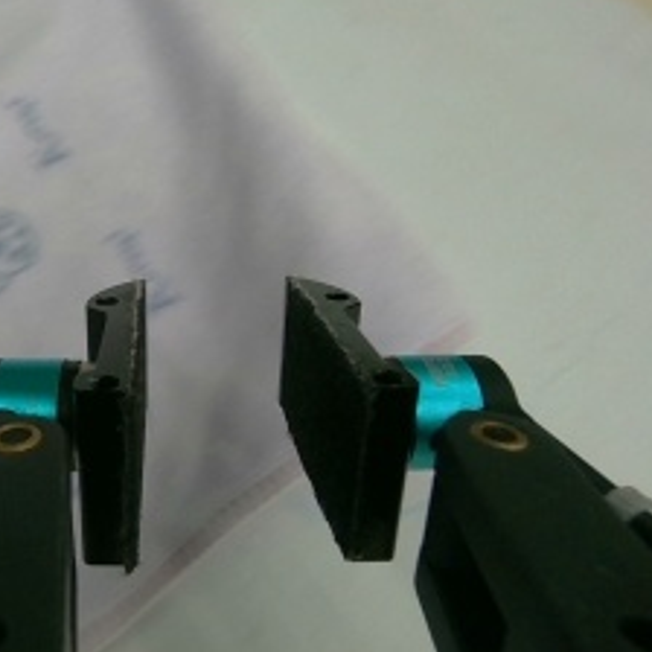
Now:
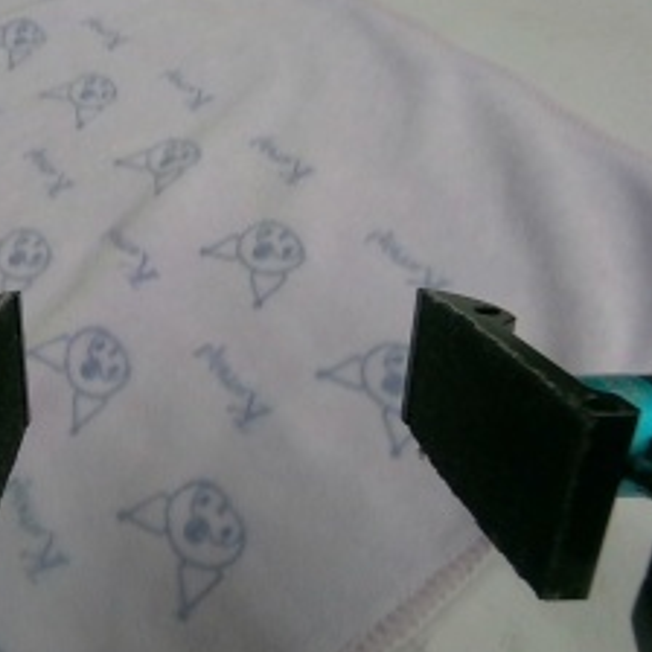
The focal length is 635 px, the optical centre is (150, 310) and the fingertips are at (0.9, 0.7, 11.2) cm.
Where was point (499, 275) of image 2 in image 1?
[223, 288]
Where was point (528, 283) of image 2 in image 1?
[243, 299]
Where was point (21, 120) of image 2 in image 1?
out of view
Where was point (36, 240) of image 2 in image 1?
out of view
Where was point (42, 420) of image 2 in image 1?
out of view
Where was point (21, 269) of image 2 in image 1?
out of view
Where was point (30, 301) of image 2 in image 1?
out of view
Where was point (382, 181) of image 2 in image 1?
[138, 174]
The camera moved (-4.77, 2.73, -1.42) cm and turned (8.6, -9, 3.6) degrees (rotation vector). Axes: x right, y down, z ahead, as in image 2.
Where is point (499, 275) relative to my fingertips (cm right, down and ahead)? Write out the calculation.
Same point in image 1: (223, 288)
Lens distortion: small
Corrected for the turn = (223, 288) rotated by (-8.6, 9, -3.6) degrees = (329, 377)
Parallax in x = 329 − 499 = -170 px
Pixels from centre = 329 − 150 = 179 px
Depth = (focal length × move right − pixels from centre × move ahead) ÷ parallax = (635 × (-4.77) − 179 × (-1.42)) ÷ (-170) = (-3028.95 − (-254.18)) ÷ (-170) = -2774.77 ÷ (-170) = 16.3 cm
Right of the camera = (x − centre x) × depth ÷ focal length = (499 − 150) × 16.3 ÷ 635 = 9.0 cm
Down from the camera = (y − centre y) × depth ÷ focal length = (275 − 310) × 16.3 ÷ 635 = -0.9 cm
Offset = (right, down, depth) − fingertips = (9.0, -0.9, 16.3) − (0.9, 0.7, 11.2) = (8.1, -1.6, 5.1) cm
Between the fingers? no
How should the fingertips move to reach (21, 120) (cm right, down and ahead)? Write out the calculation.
Same point in image 1: out of view, so can't triangulate
Depth ≈ 23.6 cm
Right of the camera = (x − centre x) × depth ÷ focal length = (21 − 150) × 23.6 ÷ 635 = -4.8 cm
Down from the camera = (y − centre y) × depth ÷ focal length = (120 − 310) × 23.6 ÷ 635 = -7.1 cm
Offset = (right, down, depth) − fingertips = (-4.8, -7.1, 23.6) − (0.9, 0.7, 11.2) = (-5.7, -7.8, 12.4) cm
Between the fingers? no
